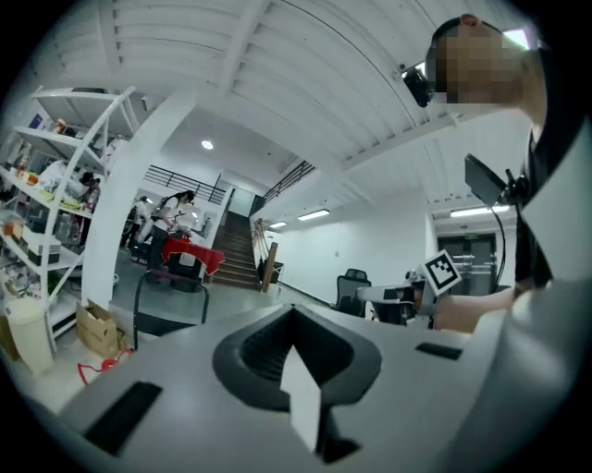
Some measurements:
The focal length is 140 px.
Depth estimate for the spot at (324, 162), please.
1.97 m

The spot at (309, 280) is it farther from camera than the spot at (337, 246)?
yes

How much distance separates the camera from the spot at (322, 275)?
3.58 m

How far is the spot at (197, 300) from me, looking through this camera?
1.68 m

